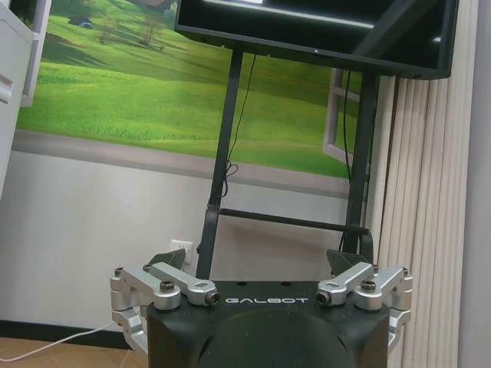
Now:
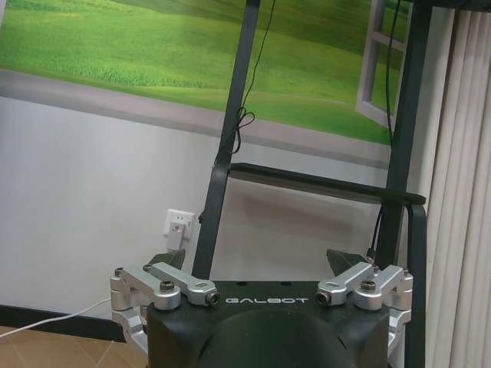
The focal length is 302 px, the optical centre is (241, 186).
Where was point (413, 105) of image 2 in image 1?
[364, 150]
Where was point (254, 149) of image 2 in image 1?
[241, 188]
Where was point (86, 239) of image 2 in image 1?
[105, 267]
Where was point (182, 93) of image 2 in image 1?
[180, 144]
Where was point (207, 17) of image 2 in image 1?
[198, 81]
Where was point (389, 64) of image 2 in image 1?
[347, 112]
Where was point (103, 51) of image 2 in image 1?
[115, 113]
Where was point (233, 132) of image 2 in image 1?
[221, 181]
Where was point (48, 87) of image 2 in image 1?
[71, 144]
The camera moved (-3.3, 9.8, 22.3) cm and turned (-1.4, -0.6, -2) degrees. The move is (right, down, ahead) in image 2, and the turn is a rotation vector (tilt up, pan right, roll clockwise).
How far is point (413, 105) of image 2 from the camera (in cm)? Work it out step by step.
Same point in image 1: (364, 150)
Lens distortion: small
Without the rotation = (364, 150) rotated by (1.4, 0.6, 2) degrees = (369, 147)
Disparity in x = 369 - 413 = -44 px
Pixels from centre = 369 - 241 = 128 px
Depth = (focal length · move right - pixels from centre · move ahead) / disparity = (302 · (-3.3) - 128 · 22.3) / (-44) = (-996.6 - 2854.4) / (-44) = -3851 / (-44) = 87.5 cm
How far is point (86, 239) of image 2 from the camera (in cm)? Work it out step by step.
Same point in image 1: (105, 267)
Lens distortion: small
Without the rotation = (105, 267) rotated by (1.4, 0.6, 2) degrees = (107, 254)
Disparity in x = 107 - 86 = 21 px
Pixels from centre = 107 - 241 = -134 px
Depth = (focal length · move right - pixels from centre · move ahead) / disparity = (302 · (-3.3) - (-134) · 22.3) / 21 = (-996.6 - (-2988.2)) / 21 = 1991.6 / 21 = 94.8 cm
